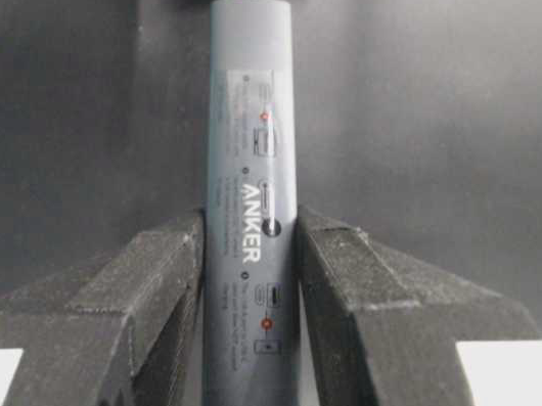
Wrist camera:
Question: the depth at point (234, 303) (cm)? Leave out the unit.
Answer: 13.8

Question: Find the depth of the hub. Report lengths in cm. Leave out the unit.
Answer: 14.5

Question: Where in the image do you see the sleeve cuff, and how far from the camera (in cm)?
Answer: Sleeve cuff not visible.

